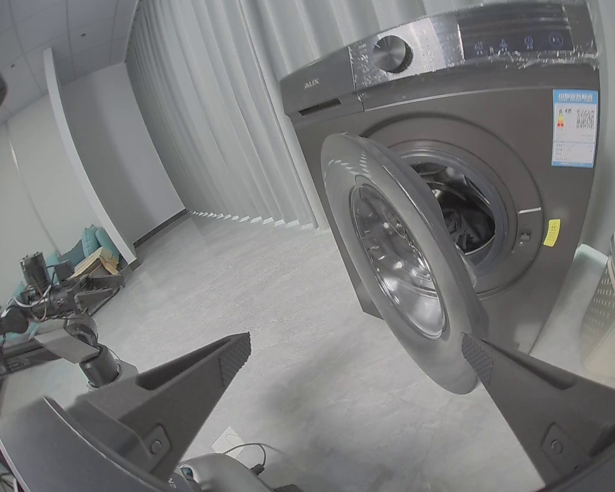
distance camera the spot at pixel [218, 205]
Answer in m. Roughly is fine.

2.6 m.

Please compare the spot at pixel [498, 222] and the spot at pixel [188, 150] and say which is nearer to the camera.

The spot at pixel [498, 222].

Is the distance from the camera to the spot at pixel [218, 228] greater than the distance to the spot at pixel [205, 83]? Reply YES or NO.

YES.

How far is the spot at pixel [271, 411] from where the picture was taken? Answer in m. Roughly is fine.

0.7 m.

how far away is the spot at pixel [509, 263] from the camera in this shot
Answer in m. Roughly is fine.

0.3 m.

